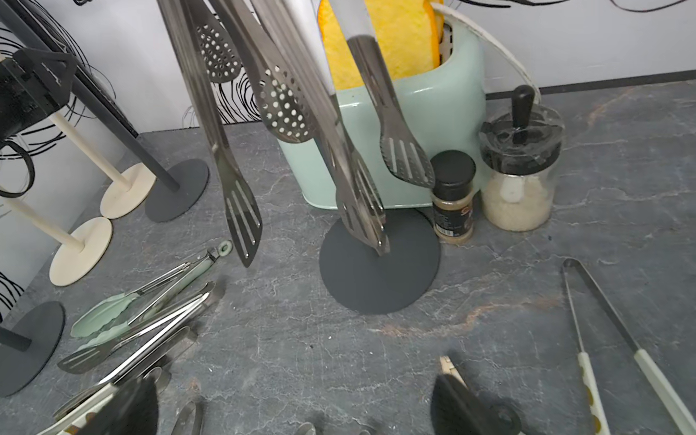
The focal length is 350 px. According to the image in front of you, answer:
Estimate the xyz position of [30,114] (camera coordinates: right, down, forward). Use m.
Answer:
(-0.360, -0.109, 0.338)

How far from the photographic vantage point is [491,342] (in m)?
0.350

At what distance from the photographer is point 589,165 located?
0.420 meters

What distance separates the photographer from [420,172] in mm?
297

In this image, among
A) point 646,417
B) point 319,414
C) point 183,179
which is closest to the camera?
point 646,417

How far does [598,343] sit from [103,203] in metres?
0.792

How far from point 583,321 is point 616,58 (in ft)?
1.065

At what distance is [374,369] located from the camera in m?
0.361

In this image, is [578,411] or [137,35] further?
[137,35]

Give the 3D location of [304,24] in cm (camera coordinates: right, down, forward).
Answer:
(-2.0, -8.1, 15.1)

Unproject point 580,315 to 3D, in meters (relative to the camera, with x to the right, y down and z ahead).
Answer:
(0.196, 0.077, 0.345)

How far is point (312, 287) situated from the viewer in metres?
0.428

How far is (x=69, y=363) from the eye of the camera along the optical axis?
1.399 feet

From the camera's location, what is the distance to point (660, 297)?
339 millimetres

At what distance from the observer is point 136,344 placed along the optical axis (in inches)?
17.79

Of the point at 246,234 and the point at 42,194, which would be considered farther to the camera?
the point at 42,194

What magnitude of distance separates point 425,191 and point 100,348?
1.529 feet

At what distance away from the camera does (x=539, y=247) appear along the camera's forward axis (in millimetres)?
386

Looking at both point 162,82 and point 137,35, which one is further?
point 162,82

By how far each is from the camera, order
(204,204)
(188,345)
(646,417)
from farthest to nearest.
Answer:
1. (204,204)
2. (188,345)
3. (646,417)

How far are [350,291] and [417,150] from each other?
192 millimetres

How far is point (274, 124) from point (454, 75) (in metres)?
0.186

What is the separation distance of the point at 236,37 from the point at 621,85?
50.0 centimetres
